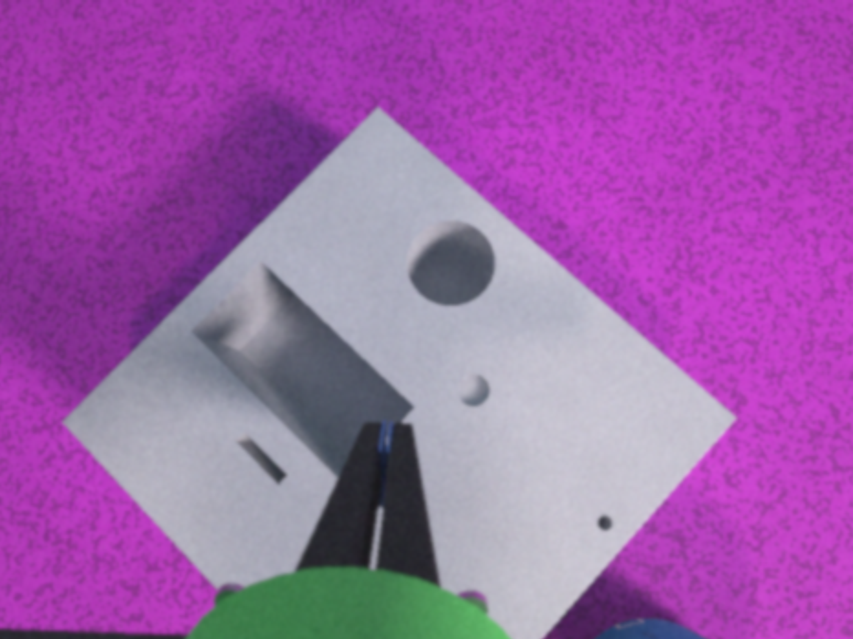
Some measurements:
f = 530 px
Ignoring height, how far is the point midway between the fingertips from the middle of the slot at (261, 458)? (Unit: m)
0.045 m
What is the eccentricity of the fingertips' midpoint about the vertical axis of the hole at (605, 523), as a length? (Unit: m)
0.071 m
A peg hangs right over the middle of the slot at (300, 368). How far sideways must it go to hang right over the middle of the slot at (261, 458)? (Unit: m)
0.032 m
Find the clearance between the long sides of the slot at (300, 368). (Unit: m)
0.034 m
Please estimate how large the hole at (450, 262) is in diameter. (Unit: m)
0.030 m
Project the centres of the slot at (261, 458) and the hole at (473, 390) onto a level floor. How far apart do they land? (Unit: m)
0.074 m
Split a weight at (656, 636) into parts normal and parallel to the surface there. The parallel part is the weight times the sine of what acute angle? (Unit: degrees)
86°
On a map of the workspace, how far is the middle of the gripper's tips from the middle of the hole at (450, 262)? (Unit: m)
0.064 m
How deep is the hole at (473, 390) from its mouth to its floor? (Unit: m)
0.003 m
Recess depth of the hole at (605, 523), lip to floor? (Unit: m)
0.007 m
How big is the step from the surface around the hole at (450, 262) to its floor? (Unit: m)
0.032 m
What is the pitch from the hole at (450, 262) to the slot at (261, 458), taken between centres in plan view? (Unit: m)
0.092 m
